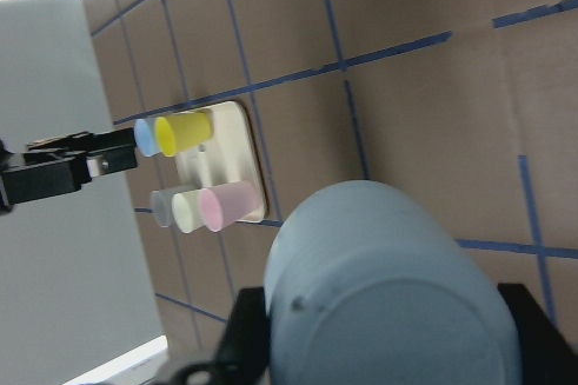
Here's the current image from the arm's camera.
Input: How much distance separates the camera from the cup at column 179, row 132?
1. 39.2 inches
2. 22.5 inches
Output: 1
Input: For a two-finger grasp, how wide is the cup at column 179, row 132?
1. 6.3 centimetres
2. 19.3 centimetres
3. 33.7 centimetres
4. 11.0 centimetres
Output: 1
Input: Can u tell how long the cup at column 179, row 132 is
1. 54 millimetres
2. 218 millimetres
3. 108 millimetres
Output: 3
